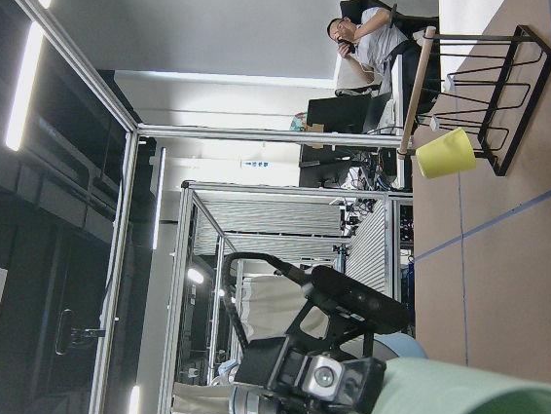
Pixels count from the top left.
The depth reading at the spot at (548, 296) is 639 millimetres.
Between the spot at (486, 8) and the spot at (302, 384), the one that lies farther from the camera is the spot at (486, 8).
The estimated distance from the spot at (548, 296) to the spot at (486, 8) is 874 millimetres.
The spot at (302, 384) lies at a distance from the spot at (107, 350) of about 1195 millimetres.
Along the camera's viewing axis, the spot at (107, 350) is 1292 millimetres out.
